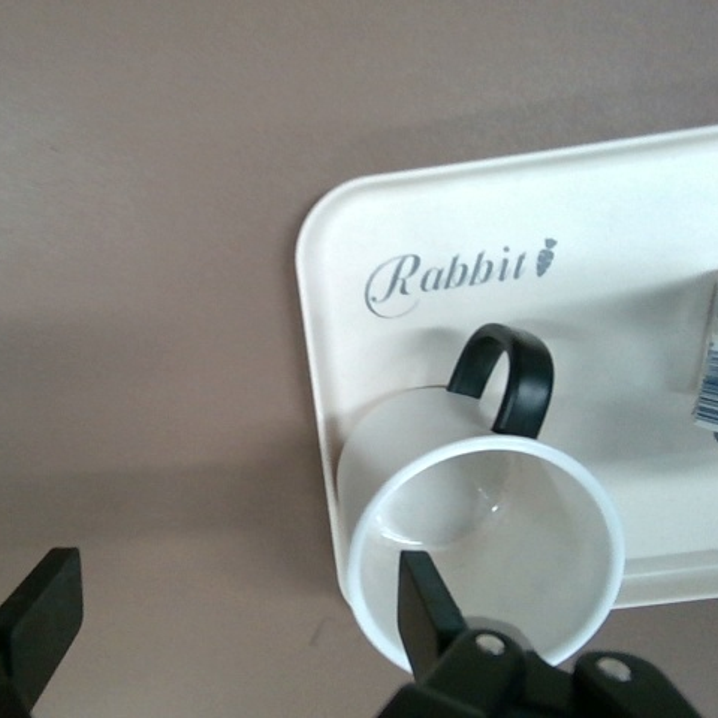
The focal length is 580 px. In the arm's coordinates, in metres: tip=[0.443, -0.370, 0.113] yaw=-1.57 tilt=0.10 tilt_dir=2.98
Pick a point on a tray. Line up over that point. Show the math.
Tray: at (594, 247)
Where the gripper would land: (258, 446)
Gap right in the image ≈ 0.153 m
Gap up in the image ≈ 0.093 m
Image right, in the arm's axes = (cos(yaw), sin(yaw)) = (cos(-1.57), sin(-1.57)) = (0.001, -1.000)
Image up, in the arm's axes = (-sin(yaw), cos(yaw)) = (1.000, 0.001)
Move = gap right × image right + gap up × image up = 0.153 × (0.001, -1.000) + 0.093 × (1.000, 0.001) = (0.093, -0.153) m
Target = tip + move = (0.443, -0.370) + (0.093, -0.153) = (0.536, -0.523) m
Distance to move = √(0.093² + (-0.153)²) = 0.179 m
Lined up to begin with (within 0.02 m)? 0.179 ≥ 0.02, so no
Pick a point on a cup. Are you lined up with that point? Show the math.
Cup: at (512, 516)
Where the gripper would land: (258, 446)
Gap right in the image ≈ 0.120 m
Gap up in the image ≈ -0.032 m
Image right, in the arm's axes = (cos(yaw), sin(yaw)) = (cos(-1.57), sin(-1.57)) = (0.001, -1.000)
Image up, in the arm's axes = (-sin(yaw), cos(yaw)) = (1.000, 0.001)
Move = gap right × image right + gap up × image up = 0.120 × (0.001, -1.000) + (-0.032) × (1.000, 0.001) = (-0.032, -0.120) m
Target = tip + move = (0.443, -0.370) + (-0.032, -0.120) = (0.411, -0.490) m
Distance to move = √((-0.032)² + (-0.120)²) = 0.124 m
Lined up (within 0.02 m)? 0.124 ≥ 0.02, so no
